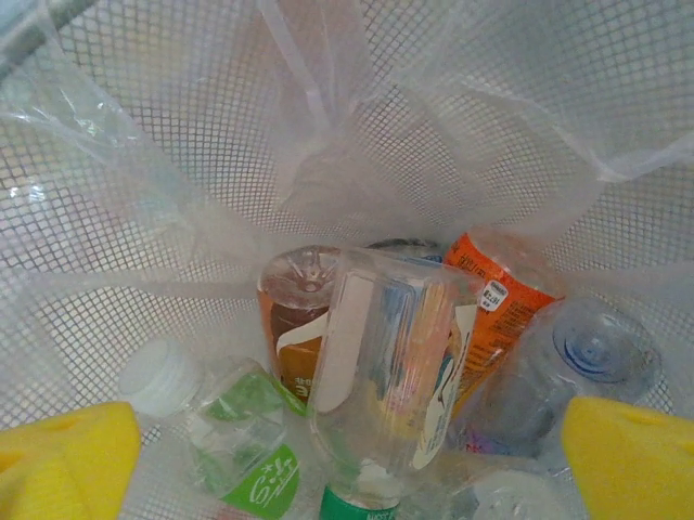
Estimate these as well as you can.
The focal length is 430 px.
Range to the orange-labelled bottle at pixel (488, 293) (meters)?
0.208

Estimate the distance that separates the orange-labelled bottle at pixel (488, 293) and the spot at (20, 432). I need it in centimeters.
18.6

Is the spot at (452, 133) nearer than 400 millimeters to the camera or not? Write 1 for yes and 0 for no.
1

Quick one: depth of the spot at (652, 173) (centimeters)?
12.4

